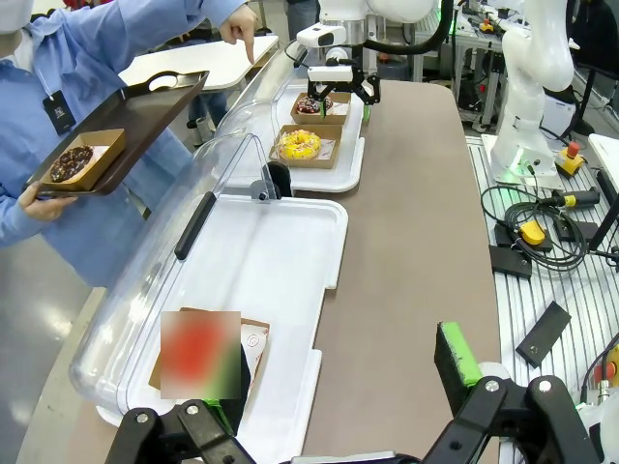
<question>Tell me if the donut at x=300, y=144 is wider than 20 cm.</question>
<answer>nope</answer>
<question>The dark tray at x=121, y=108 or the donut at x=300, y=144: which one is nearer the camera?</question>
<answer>dark tray</answer>
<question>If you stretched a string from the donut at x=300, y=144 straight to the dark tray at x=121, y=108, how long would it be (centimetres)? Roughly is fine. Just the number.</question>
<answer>38</answer>
